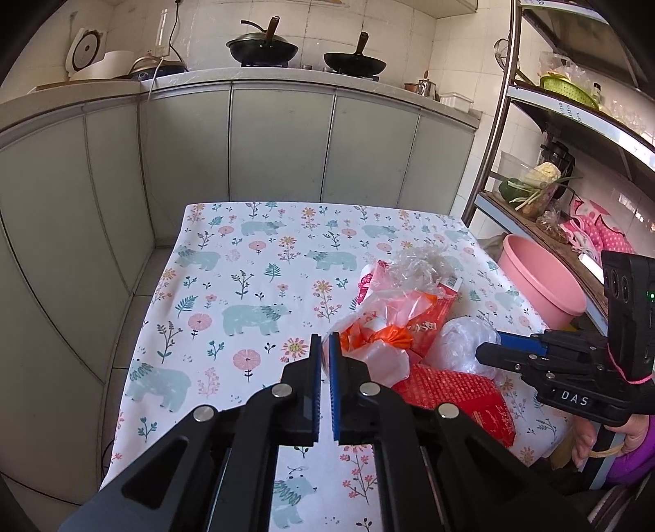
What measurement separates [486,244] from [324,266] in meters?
0.678

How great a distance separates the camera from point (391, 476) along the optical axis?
44mm

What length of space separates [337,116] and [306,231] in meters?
0.766

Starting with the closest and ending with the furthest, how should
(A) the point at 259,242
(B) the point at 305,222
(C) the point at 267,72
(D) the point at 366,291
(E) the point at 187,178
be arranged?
(D) the point at 366,291
(A) the point at 259,242
(B) the point at 305,222
(C) the point at 267,72
(E) the point at 187,178

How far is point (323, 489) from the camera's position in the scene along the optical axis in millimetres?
122

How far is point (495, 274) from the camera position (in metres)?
0.354

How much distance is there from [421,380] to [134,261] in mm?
1020

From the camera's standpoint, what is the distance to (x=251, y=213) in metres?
0.376

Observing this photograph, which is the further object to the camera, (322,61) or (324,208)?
(322,61)

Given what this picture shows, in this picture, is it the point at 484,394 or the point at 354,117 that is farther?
the point at 354,117

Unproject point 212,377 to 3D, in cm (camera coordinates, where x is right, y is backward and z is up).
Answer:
(-9.0, -17.6, -7.9)

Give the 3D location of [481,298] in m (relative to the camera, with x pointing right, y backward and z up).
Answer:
(0.219, -0.307, -0.028)

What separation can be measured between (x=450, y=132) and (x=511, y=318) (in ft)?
3.648

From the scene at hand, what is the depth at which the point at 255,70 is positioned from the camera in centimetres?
65.3

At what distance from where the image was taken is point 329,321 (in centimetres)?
24.3

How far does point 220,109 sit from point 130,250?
2.050 feet

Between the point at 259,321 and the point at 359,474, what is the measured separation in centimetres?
15.9

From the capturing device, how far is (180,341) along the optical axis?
19.3 cm

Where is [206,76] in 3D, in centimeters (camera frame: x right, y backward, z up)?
(-42.9, -61.3, 72.6)

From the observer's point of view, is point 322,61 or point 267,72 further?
point 322,61

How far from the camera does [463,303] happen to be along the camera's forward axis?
295 millimetres

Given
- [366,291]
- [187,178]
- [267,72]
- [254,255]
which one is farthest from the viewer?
[187,178]

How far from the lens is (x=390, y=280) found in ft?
0.771
